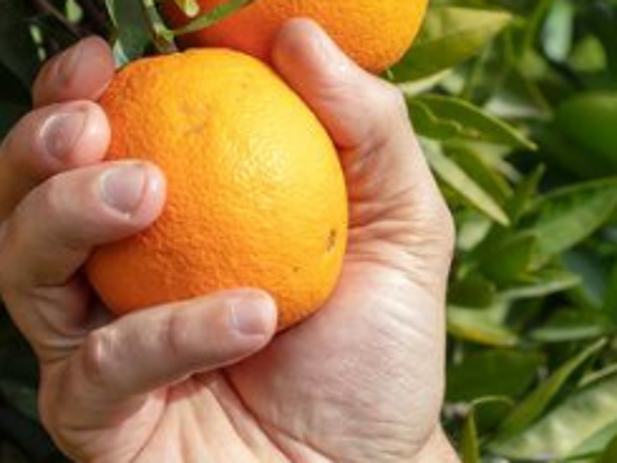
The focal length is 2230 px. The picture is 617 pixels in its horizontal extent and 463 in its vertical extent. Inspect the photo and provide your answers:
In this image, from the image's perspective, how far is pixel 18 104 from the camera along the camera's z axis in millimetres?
837

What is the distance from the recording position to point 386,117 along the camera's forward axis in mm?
832

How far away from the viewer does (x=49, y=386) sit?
876 millimetres

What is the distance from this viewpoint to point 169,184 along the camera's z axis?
76 cm

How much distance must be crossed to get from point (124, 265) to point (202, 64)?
80mm

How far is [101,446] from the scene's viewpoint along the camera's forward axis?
0.90 metres

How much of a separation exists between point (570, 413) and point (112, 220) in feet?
1.19

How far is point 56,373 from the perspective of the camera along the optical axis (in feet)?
2.84

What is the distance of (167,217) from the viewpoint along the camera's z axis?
0.77 meters

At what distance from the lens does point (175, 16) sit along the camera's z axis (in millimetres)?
819

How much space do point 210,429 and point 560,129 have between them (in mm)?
329

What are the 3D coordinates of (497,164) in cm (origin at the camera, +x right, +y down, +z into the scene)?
(9, -3, 109)

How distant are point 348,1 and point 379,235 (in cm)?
13

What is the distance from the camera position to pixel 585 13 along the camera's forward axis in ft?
4.16

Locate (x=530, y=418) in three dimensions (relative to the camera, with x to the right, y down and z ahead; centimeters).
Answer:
(10, 9, 103)

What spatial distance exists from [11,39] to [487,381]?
33cm

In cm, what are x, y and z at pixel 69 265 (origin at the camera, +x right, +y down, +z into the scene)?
(-9, 1, 79)
